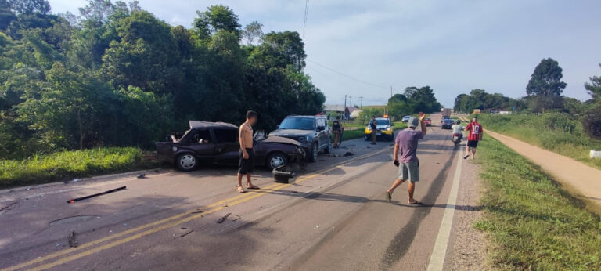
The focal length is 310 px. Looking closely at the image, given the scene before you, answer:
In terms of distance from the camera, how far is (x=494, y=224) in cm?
495

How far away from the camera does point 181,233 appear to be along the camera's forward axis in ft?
14.8

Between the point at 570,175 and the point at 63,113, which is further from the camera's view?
the point at 570,175

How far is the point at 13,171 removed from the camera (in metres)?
6.99

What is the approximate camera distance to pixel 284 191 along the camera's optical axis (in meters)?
7.02

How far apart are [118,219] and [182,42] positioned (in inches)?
560

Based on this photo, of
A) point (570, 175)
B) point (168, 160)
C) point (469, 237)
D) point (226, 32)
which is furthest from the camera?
point (226, 32)

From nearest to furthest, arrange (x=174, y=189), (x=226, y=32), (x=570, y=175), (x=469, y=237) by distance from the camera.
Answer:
(x=469, y=237), (x=174, y=189), (x=570, y=175), (x=226, y=32)

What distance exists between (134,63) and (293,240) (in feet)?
41.7

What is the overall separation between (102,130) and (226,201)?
850cm

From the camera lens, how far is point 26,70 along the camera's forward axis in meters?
12.2

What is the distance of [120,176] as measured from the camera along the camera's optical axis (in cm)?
827

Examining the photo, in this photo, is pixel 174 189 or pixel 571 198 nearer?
pixel 174 189

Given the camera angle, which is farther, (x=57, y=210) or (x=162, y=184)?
(x=162, y=184)

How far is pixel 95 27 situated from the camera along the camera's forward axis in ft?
51.0

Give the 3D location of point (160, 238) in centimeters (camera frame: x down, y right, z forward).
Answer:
(144, -195, 429)

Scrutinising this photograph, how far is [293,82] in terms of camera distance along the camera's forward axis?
947 inches

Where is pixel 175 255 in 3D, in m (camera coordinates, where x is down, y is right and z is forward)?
(1.48, -1.54, 3.79)

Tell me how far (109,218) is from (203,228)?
167 centimetres

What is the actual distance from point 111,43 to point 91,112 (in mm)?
4155

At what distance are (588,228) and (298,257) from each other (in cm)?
538

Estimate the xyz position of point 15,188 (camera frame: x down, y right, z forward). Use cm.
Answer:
(114, -615, 663)

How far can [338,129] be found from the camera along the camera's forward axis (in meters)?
17.0
